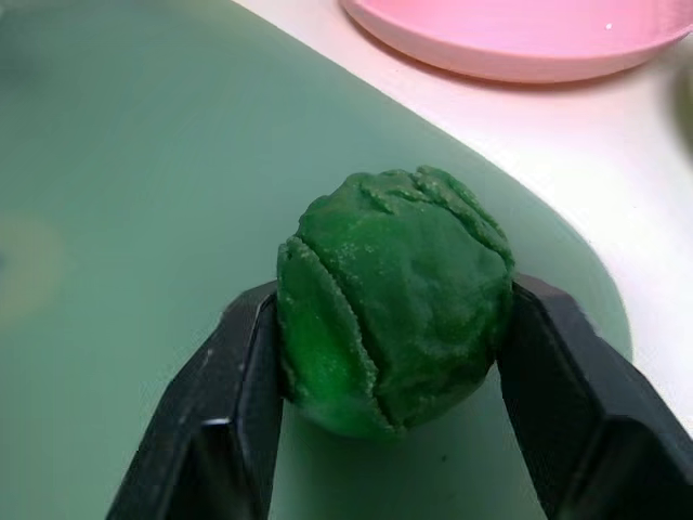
Measured point to point, the point at (279, 59) and the green ball near (394, 297) are 0.165 meters apart.
Seen from the camera, of the point at (286, 33) and the green ball near (394, 297) the further one is the point at (286, 33).
A string stretched from the point at (410, 404) to the point at (643, 347) would measure 0.089 meters.
